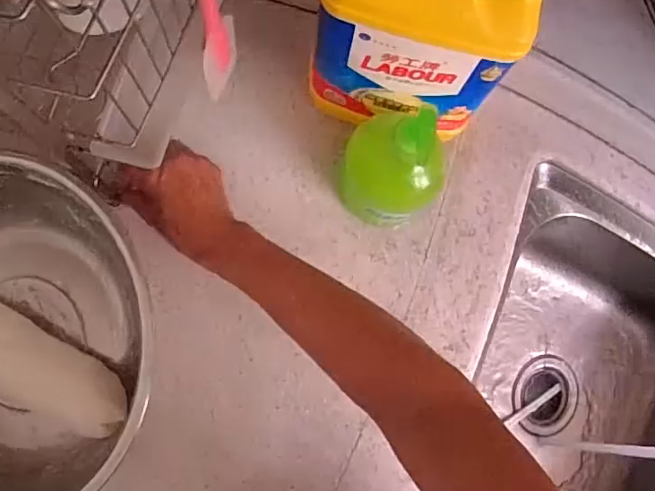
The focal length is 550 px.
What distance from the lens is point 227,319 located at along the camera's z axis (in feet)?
1.548

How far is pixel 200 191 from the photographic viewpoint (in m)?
0.419

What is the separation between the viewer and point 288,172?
0.500 m

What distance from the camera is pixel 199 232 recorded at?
0.406m

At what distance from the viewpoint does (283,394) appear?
1.534ft

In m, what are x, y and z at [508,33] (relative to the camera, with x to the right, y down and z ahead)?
(0.125, -0.142, 0.335)

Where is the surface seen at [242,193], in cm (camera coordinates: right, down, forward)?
(-7.4, -4.7, 49.1)

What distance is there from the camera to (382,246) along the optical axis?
1.629 feet

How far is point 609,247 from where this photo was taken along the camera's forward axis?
0.717 meters

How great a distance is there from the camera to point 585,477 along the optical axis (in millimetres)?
686

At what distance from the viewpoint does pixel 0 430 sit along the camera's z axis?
17.20 inches
